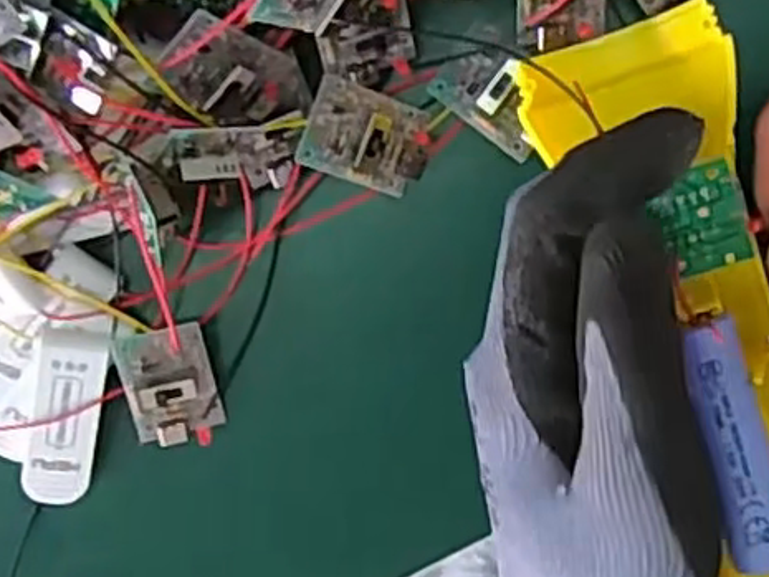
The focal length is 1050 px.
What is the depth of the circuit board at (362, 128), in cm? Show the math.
Endpoints: (308, 116), (426, 160)
Actual size ≈ 3.6 cm
Size in pixels = √((426 - 308)² + (160 - 116)²) = 126 px
Distance = focal length · actual size / size in pixels = 1050 · 3.6 / 126 = 30.0 cm
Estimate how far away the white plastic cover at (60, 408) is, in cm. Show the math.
Endpoints: (76, 329), (54, 507)
Actual size ≈ 5.5 cm
Size in pixels = √((76 - 54)² + (507 - 329)²) = 179 px
Distance = focal length · actual size / size in pixels = 1050 · 5.5 / 179 = 32.3 cm
